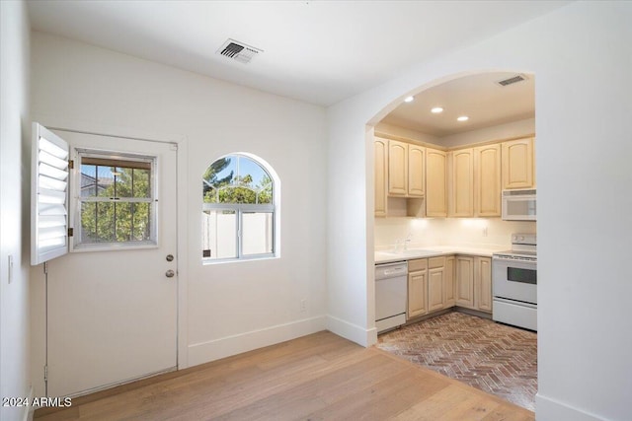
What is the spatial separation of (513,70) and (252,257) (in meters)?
3.03

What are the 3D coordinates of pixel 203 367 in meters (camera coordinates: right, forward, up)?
(-1.08, 3.12, -1.52)

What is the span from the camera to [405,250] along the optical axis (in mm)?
5000

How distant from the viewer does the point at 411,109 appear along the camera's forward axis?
4.39 metres

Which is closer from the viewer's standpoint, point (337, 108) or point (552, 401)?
point (552, 401)

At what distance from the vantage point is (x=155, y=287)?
2.96 meters

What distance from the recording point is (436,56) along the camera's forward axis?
2.90 meters

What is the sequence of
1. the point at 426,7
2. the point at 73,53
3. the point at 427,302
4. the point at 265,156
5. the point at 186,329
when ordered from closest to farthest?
the point at 426,7 → the point at 73,53 → the point at 186,329 → the point at 265,156 → the point at 427,302

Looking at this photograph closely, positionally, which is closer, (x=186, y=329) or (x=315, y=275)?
(x=186, y=329)

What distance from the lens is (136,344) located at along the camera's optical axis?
285cm

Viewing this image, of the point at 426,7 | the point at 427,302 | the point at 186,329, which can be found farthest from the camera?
the point at 427,302

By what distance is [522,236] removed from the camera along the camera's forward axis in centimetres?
462

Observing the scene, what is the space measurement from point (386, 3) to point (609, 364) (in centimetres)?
271

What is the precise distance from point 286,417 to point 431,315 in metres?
2.99

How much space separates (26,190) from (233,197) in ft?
5.68

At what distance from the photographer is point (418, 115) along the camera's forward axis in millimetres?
4676

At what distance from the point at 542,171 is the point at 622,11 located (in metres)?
1.01

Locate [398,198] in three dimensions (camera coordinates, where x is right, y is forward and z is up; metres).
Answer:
(1.32, 5.16, 0.19)

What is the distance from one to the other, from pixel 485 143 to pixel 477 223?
134 cm

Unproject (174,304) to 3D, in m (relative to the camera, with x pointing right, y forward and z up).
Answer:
(-1.34, 3.05, -0.89)

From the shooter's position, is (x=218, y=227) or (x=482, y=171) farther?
(x=482, y=171)

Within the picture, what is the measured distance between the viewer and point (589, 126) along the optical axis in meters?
2.10

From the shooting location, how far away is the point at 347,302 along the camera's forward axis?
3.88 m
